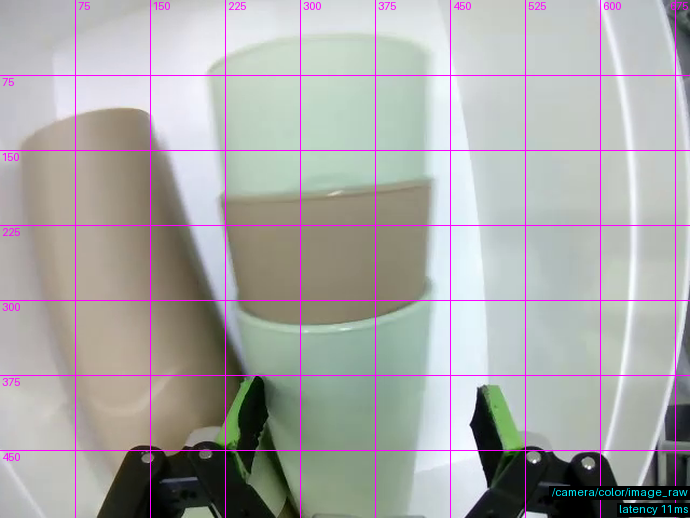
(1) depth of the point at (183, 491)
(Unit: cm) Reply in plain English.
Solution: Looks like 8.9 cm.
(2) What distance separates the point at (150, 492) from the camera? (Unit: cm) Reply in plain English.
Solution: Close to 7.8 cm.
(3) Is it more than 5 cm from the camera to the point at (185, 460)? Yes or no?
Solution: Yes.
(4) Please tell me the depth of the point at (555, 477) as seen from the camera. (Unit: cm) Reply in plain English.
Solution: Roughly 8.1 cm.
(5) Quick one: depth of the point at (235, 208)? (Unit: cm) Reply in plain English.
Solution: Maybe 12.6 cm.
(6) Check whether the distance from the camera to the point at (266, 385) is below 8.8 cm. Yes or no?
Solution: No.
